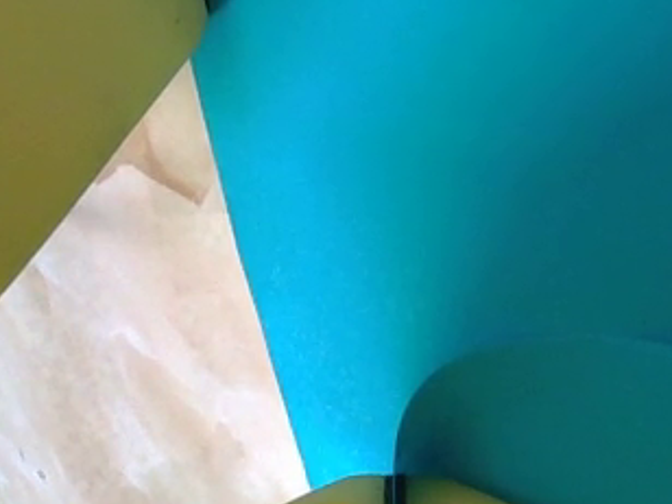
Along the camera's viewing axis, point column 653, row 101 is 0.057 meters out.
The distance between the lens and point column 217, row 149 is 0.100 meters.
The distance from point column 108, row 105 to point column 385, row 498 is 0.045 meters.
Point column 385, row 498 has a depth from the camera of 0.085 meters.
The distance from the camera to point column 197, row 387 is 0.131 meters.
The depth at point column 249, row 269 is 0.106 meters.
Measured point to point, point column 197, row 387 and point column 415, row 391 are 0.050 meters apart.
The 3D distance between point column 217, row 149 and point column 653, row 101 comes to 0.056 meters.
